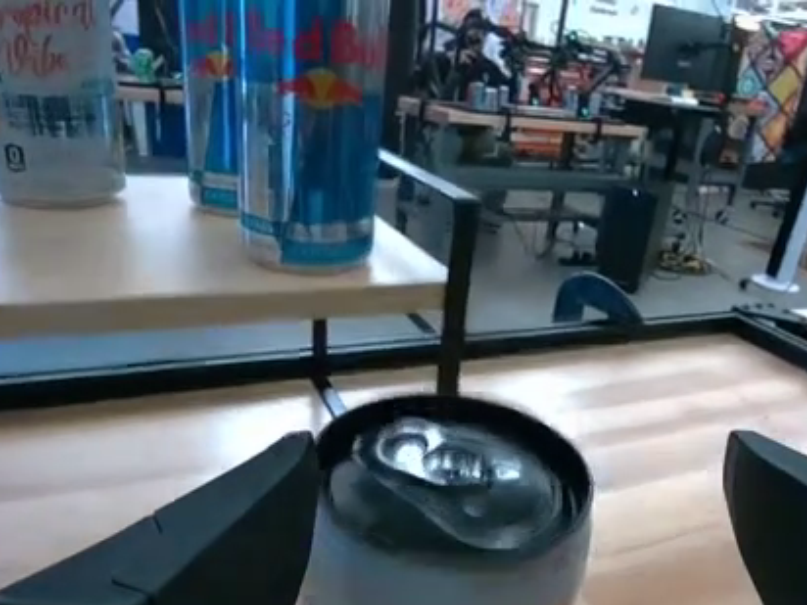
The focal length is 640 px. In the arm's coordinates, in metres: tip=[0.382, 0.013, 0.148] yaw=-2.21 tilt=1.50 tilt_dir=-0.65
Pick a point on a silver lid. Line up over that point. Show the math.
Silver lid: pixel (455, 461)
Spot straight below the gripper: (496, 567)
Gap right in the image: about -0.009 m
Gap up in the image: about 0.024 m
Image right, in the arm's axes = (cos(yaw), sin(yaw)) = (cos(-2.21), sin(-2.21)) = (-0.597, -0.803)
Image up, in the arm's axes = (-sin(yaw), cos(yaw)) = (0.803, -0.597)
Move = gap right * image right + gap up * image up = -0.009 * (-0.597, -0.803) + 0.024 * (0.803, -0.597) = (0.025, -0.007) m
New position = tip + move = (0.382, 0.013) + (0.025, -0.007) = (0.407, 0.006) m
Distance to move = sqrt(0.025^2 + (-0.007)^2) = 0.026 m
Already lined up (within 0.02 m)? 0.026 >= 0.02, so no
